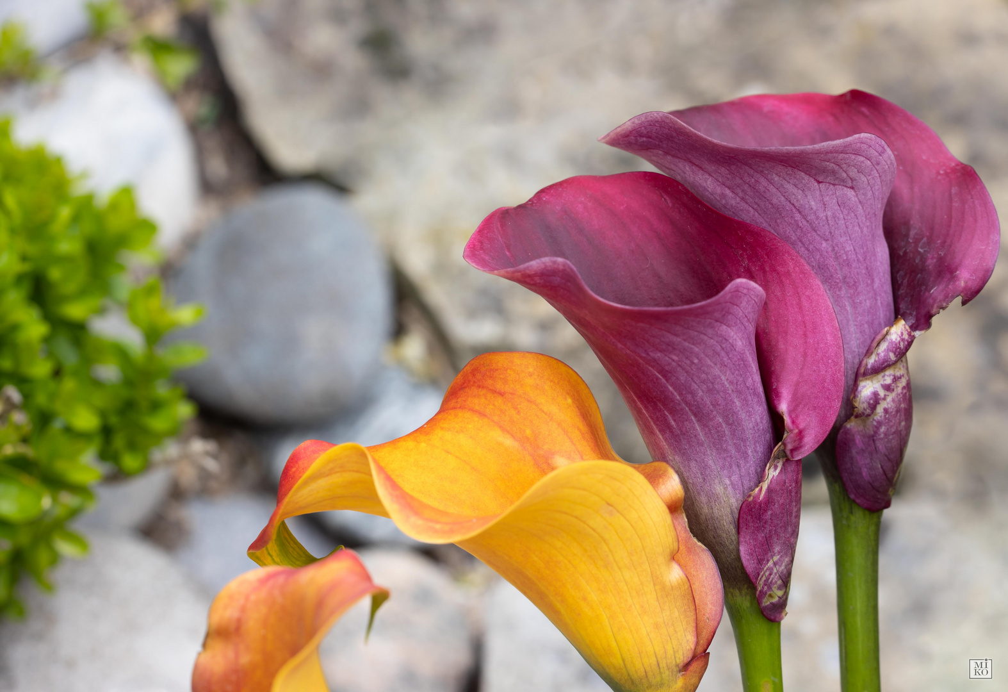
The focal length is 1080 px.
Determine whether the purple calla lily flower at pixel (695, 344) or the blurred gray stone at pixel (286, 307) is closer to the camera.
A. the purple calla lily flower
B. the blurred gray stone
A
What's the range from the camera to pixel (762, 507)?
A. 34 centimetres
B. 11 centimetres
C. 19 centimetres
C
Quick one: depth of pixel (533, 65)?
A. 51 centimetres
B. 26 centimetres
A
